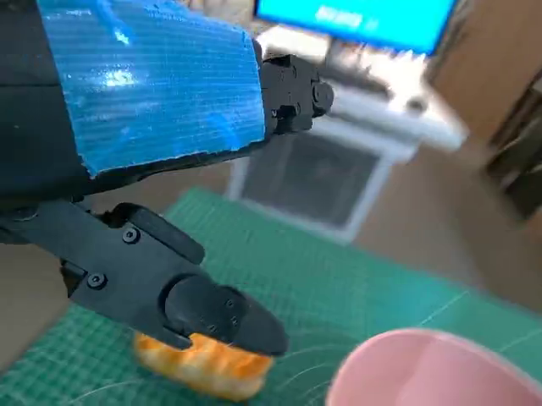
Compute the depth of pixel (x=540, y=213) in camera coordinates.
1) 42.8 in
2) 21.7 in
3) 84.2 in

3)

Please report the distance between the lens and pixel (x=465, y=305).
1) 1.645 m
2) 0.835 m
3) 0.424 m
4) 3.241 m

3)

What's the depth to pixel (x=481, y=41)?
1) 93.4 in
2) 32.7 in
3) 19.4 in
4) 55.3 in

1)

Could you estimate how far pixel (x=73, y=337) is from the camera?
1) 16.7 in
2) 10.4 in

2)

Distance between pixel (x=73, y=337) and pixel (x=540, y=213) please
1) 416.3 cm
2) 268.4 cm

2)

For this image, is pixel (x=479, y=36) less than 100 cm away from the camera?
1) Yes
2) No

2)

